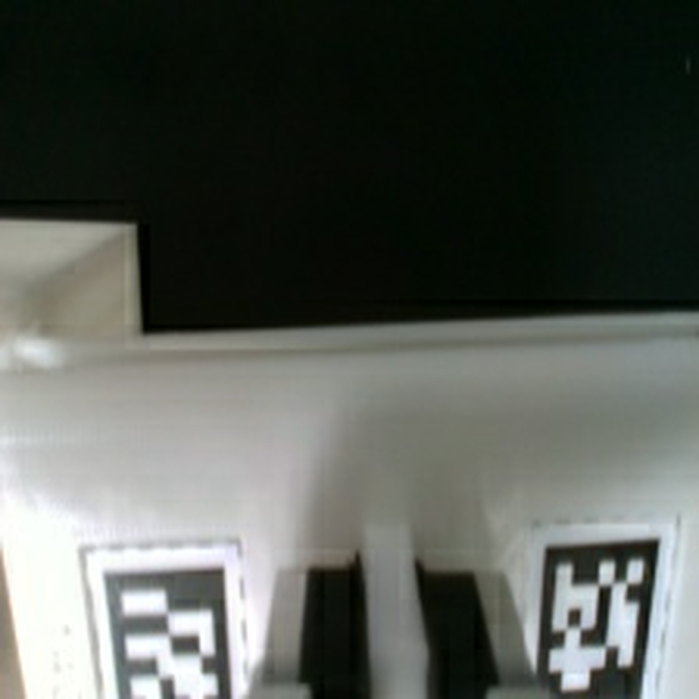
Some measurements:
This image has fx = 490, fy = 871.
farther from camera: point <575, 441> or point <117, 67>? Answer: Point <117, 67>.
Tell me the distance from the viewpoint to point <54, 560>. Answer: 8.5cm.
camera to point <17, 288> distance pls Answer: 9.4cm.
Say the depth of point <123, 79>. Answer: 12.7cm.
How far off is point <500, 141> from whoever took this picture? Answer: 13.1cm.
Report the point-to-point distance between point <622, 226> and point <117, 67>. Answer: 13.6cm.
